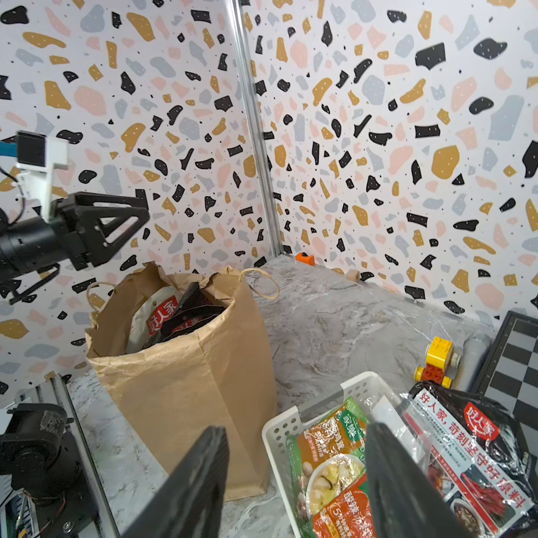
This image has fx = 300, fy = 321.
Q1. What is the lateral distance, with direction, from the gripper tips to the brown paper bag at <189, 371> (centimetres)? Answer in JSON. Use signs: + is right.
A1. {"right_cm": -12.4}

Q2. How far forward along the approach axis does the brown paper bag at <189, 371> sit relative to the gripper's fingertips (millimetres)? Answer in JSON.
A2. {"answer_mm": 193}

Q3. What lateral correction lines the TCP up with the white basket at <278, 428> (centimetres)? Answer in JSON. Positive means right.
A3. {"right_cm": -3.1}

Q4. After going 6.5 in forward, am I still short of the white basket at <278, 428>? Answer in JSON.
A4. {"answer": true}

